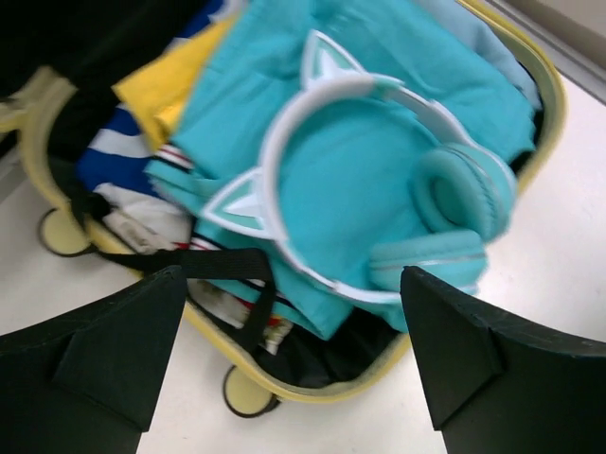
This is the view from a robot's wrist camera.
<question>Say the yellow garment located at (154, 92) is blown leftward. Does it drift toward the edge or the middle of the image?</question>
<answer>The edge.</answer>
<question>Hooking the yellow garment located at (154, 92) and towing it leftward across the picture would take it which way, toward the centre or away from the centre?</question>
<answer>Away from the centre.</answer>
